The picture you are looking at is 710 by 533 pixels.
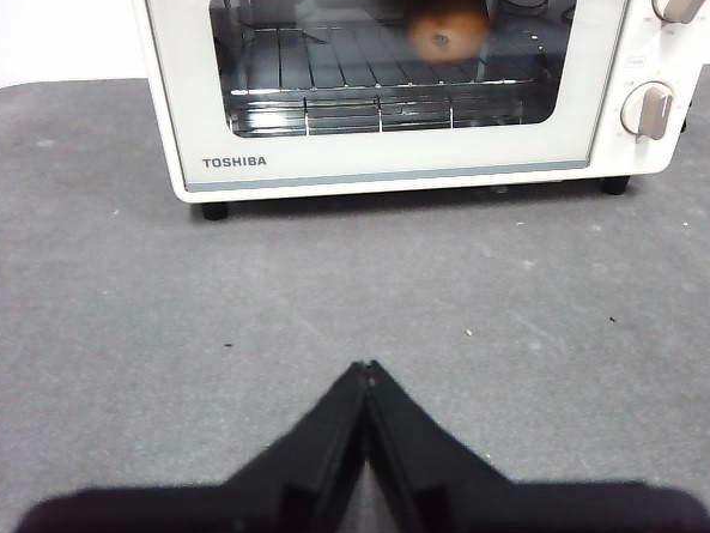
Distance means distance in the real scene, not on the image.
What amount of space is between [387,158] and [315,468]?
12.55 inches

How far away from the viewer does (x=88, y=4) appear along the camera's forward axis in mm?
667

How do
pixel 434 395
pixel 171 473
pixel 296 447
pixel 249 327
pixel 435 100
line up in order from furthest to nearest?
pixel 435 100 > pixel 249 327 > pixel 434 395 > pixel 171 473 > pixel 296 447

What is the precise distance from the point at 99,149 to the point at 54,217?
0.432 ft

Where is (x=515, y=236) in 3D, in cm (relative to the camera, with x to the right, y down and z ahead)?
(11.5, -2.1, 38.7)

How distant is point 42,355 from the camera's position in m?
0.30

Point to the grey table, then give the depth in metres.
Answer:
(153, 315), 0.322 metres

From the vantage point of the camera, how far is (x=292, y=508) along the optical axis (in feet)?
0.20

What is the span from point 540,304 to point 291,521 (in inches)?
11.42

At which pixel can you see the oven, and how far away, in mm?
[404, 155], 382 mm

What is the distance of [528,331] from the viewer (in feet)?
1.00

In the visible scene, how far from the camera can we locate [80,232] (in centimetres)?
39.9

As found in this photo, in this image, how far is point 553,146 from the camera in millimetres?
390

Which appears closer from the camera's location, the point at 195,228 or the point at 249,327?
the point at 249,327

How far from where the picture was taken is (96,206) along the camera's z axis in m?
0.43

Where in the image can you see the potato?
[448, 25]

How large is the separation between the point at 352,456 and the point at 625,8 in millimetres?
349

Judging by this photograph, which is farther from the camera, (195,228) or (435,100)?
(195,228)

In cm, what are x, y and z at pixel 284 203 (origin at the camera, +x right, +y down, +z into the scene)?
(-5.6, -5.0, 43.2)

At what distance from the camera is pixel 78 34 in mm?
685
